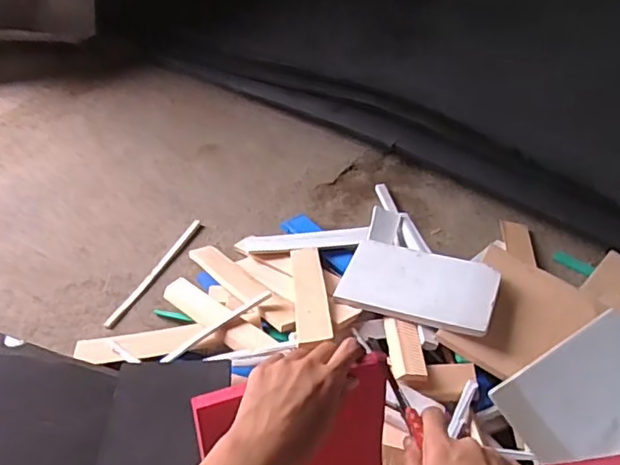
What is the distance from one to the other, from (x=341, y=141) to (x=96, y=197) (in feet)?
1.836

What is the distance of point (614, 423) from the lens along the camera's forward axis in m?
0.715

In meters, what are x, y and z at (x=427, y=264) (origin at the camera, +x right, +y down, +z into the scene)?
(0.182, 0.050, 0.877)

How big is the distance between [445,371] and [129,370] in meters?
0.436

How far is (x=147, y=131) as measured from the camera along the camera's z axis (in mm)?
1386

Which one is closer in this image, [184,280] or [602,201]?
[184,280]

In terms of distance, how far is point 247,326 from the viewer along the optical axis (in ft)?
2.773

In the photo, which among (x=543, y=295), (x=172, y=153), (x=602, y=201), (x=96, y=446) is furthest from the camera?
(x=172, y=153)

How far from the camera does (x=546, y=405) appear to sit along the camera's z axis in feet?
2.385

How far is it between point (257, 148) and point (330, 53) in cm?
47.8

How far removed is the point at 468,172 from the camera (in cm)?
119.0

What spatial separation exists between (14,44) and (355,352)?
1621 mm

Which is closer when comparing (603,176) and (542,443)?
(542,443)

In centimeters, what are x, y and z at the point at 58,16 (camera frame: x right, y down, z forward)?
(-78.8, -67.4, 176.2)

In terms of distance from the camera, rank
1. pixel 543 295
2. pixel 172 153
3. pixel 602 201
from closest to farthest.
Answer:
pixel 543 295
pixel 602 201
pixel 172 153

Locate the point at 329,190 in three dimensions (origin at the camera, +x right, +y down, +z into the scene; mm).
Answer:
(41, -88, 1189)

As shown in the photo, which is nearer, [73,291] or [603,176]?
[73,291]

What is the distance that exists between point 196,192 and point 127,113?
0.415m

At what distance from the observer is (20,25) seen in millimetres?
1772

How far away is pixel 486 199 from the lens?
1.191 meters

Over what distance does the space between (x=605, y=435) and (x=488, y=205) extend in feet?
1.863

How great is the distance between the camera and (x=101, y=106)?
4.812 feet

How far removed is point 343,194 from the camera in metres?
1.180
